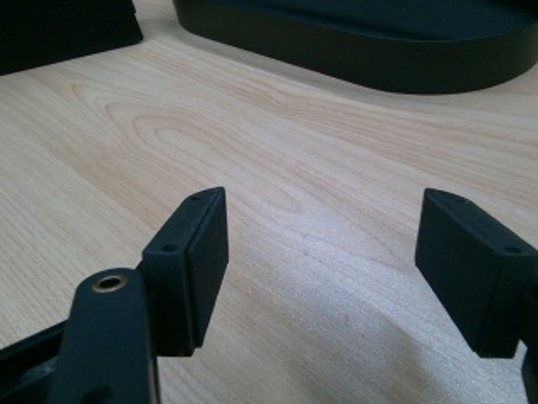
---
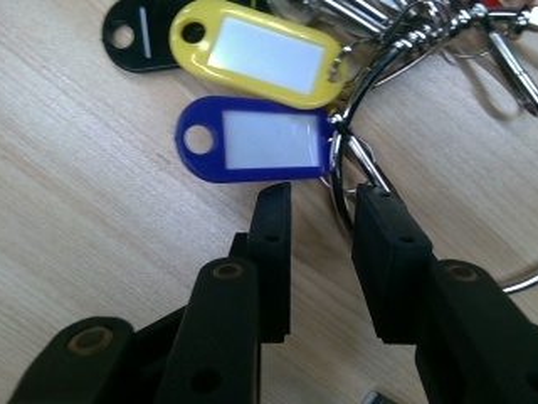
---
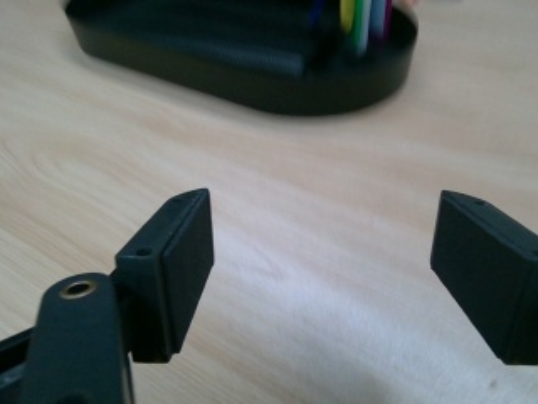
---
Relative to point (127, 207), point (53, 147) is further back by 3.7 cm.
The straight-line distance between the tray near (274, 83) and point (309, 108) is 2.6 cm.
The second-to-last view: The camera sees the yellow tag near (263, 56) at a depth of 10.2 cm.
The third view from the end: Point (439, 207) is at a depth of 8.6 cm.
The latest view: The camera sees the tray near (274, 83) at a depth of 21.5 cm.
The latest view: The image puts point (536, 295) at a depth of 6.6 cm.
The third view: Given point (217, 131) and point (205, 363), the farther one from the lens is point (217, 131).
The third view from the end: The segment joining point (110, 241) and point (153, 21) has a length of 23.7 cm.
